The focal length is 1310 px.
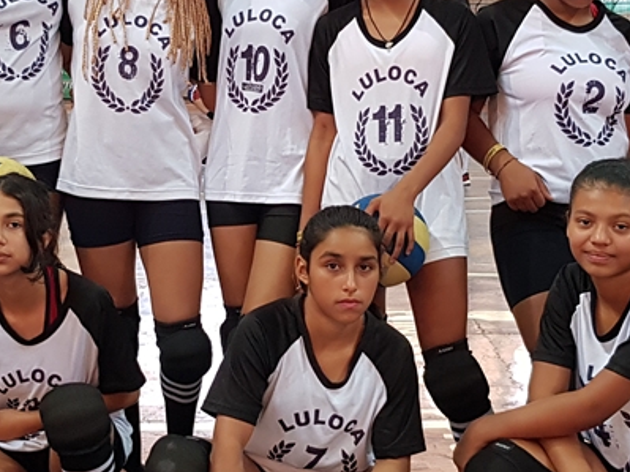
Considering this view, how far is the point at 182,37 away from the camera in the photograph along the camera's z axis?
3058 mm

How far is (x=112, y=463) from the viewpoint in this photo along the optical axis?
279 centimetres

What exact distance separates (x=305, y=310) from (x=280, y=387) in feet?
0.53

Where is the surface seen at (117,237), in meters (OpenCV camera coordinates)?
(-0.47, 0.00, 3.14)

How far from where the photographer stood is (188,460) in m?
2.52

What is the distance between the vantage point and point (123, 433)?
320 cm

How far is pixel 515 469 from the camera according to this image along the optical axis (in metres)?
2.51

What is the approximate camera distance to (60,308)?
2834 mm

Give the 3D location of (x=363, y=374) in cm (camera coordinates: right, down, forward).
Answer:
(10, 28, 261)

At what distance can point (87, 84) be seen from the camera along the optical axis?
10.2 feet

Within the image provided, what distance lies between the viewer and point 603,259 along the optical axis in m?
2.46

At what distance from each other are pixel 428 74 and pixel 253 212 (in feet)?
1.71

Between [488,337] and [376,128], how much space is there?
102 inches

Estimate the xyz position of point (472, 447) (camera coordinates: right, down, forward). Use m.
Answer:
(0.31, 0.42, 2.58)

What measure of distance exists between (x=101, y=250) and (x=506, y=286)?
0.97 metres

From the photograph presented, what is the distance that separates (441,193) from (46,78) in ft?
3.36

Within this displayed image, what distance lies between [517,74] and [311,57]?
1.54 ft

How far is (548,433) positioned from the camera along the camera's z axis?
2.52 meters

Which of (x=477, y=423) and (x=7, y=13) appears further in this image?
(x=7, y=13)
